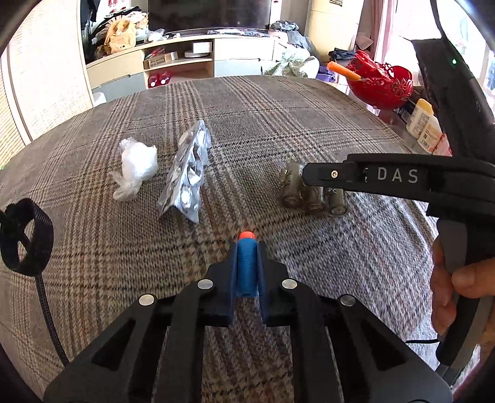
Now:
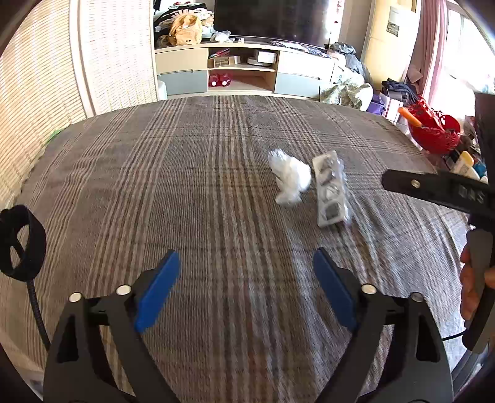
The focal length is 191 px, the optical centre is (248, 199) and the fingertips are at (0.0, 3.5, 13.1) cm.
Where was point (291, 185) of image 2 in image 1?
[127, 178]
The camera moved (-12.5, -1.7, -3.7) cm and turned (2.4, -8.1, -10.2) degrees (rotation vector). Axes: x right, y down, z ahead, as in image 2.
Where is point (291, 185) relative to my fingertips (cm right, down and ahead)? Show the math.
Match in image 1: (127, 178)
Lens distortion: too large to triangulate
Depth ≈ 18.6 cm
Right of the camera = (x - centre x) × depth / focal length = (291 - 248) × 18.6 / 191 = 4.2 cm
Down from the camera = (y - centre y) × depth / focal length = (185 - 199) × 18.6 / 191 = -1.4 cm
From the fingertips = (right, down, depth) - fingertips = (4.2, -1.4, 18.6) - (0.0, 3.5, 13.1) = (4.2, -4.9, 5.5) cm
Between the fingers? no
